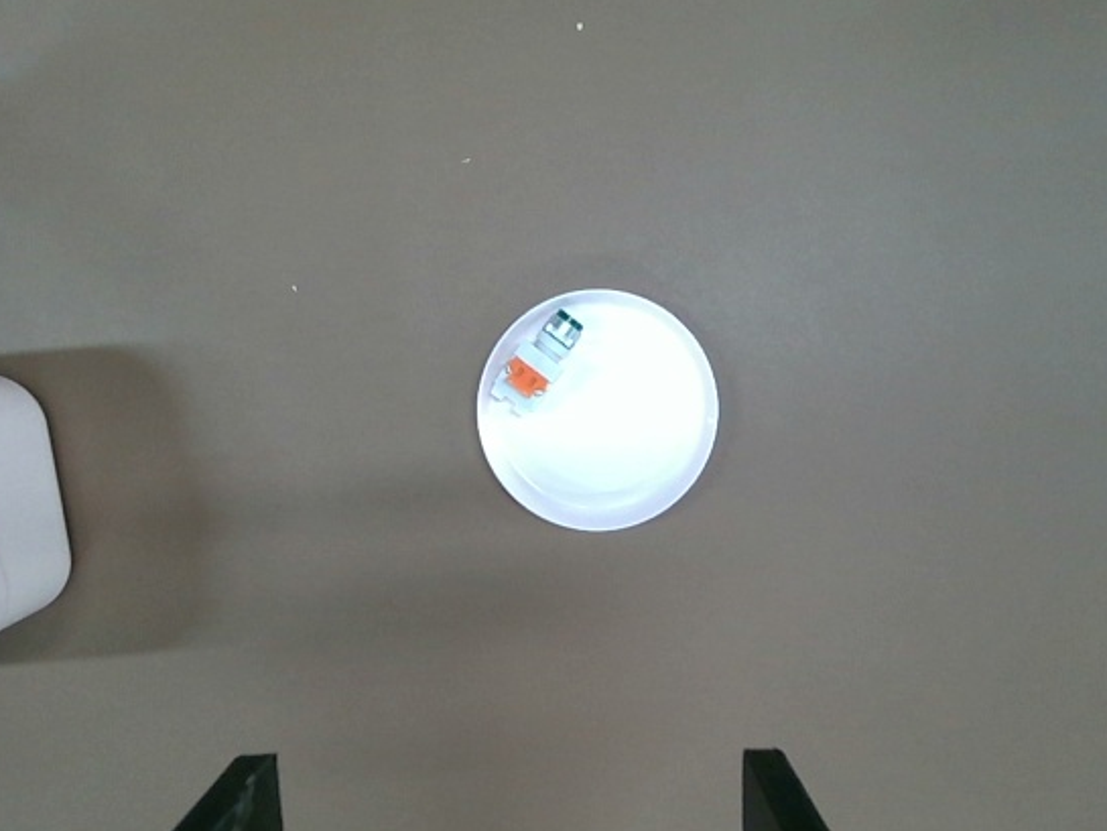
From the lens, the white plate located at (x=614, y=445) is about 0.62 m away.
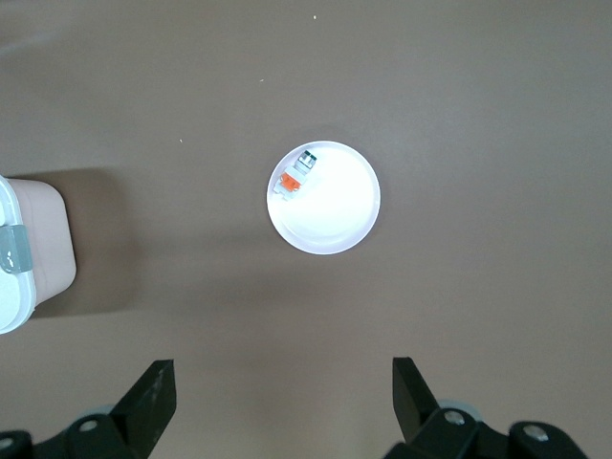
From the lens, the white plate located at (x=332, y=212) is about 0.62 m away.
